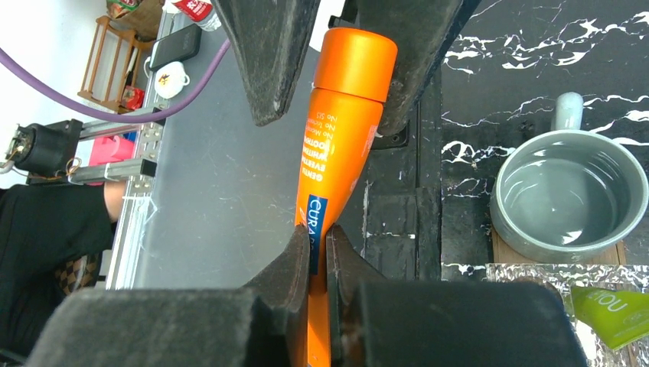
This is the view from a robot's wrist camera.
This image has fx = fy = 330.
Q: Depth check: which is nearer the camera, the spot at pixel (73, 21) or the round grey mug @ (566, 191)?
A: The round grey mug @ (566, 191) is in front.
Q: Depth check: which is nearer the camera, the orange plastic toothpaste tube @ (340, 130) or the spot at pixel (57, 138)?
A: The orange plastic toothpaste tube @ (340, 130) is in front.
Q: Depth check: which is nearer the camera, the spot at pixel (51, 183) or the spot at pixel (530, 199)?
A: The spot at pixel (530, 199) is in front.
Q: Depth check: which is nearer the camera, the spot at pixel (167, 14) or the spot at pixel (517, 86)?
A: The spot at pixel (517, 86) is in front.
